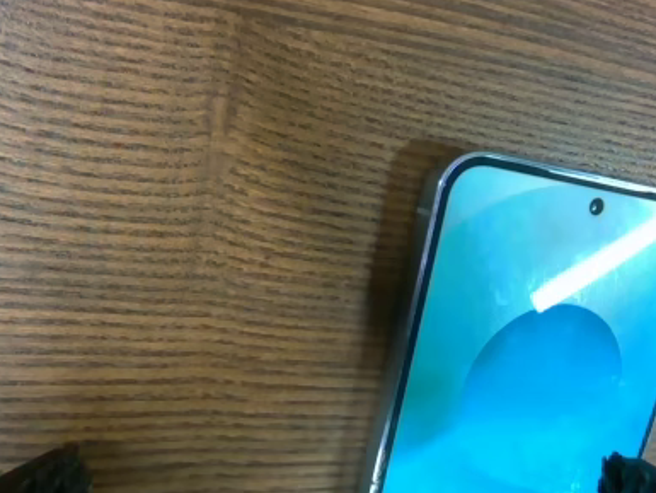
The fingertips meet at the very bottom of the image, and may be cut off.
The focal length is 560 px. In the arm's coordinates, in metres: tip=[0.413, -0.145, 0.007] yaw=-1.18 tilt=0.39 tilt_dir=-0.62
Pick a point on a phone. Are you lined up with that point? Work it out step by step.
Phone: pixel (563, 258)
Where the gripper would land: (319, 431)
Error right in the picture ~ 0.049 m
Error up in the picture ~ 0.035 m
Picture right, in the arm's axes = (cos(yaw), sin(yaw)) = (cos(-1.18), sin(-1.18)) = (0.381, -0.925)
Picture up, in the arm's axes = (-sin(yaw), cos(yaw)) = (0.925, 0.381)
Move = error right * picture right + error up * picture up = 0.049 * (0.381, -0.925) + 0.035 * (0.925, 0.381) = (0.051, -0.032) m
New position = tip + move = (0.413, -0.145) + (0.051, -0.032) = (0.464, -0.177) m
Distance to move = sqrt(0.051**2 + (-0.032)**2) = 0.060 m
Lined up (within 0.02 m)? 0.060 >= 0.02, so no
